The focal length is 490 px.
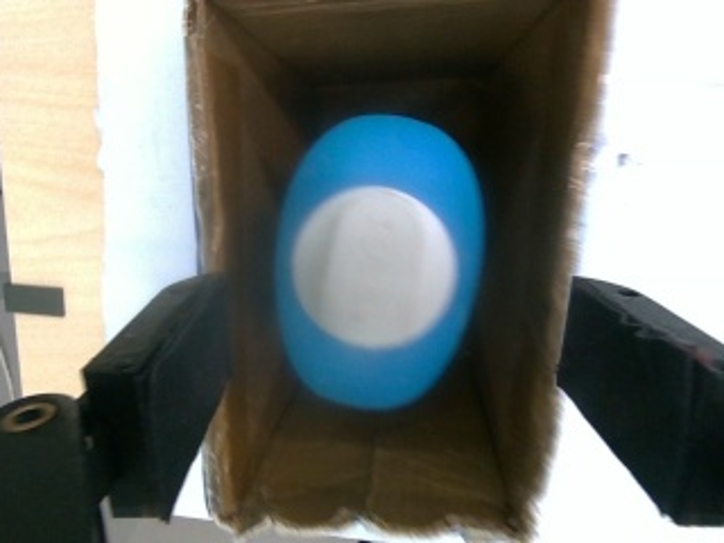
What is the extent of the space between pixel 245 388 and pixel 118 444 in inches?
3.38

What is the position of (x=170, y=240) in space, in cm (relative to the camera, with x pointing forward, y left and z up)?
(30.0, 11.9, 1.9)

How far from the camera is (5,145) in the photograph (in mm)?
308

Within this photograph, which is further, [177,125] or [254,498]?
[177,125]

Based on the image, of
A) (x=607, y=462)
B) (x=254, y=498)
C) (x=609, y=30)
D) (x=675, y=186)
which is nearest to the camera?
(x=609, y=30)

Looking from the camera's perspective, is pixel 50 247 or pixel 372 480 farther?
pixel 50 247

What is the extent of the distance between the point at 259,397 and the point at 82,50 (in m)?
0.26

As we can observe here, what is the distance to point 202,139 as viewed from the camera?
12.2 cm

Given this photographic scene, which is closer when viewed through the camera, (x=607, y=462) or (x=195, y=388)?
(x=195, y=388)

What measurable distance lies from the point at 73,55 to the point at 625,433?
1.133 ft

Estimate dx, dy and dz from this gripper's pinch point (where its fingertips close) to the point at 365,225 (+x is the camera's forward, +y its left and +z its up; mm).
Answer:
(-16, 5, 16)

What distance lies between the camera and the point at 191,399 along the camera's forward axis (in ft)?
0.26

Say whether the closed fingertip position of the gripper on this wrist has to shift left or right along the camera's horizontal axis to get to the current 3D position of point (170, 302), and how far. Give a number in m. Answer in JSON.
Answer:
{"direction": "left", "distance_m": 0.041}

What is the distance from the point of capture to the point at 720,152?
0.27 metres

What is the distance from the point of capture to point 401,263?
98mm

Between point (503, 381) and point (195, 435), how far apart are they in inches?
4.45

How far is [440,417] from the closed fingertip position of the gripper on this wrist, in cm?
9.2

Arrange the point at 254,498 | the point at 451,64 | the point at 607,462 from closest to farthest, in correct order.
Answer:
the point at 254,498
the point at 451,64
the point at 607,462

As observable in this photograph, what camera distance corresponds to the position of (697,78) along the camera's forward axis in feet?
0.86

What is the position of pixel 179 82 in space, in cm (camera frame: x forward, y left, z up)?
(28.3, 10.7, 11.1)

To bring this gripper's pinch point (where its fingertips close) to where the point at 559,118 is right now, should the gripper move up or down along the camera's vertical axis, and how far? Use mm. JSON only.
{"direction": "up", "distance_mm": 47}

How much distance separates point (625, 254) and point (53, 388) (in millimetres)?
387

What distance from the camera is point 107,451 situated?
6.7 centimetres

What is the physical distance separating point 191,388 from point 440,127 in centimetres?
22.8

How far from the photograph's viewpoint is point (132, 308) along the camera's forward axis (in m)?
0.31

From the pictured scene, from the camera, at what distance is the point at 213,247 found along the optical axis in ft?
0.42

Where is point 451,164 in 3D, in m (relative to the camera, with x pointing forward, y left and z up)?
(0.120, -0.022, 0.026)
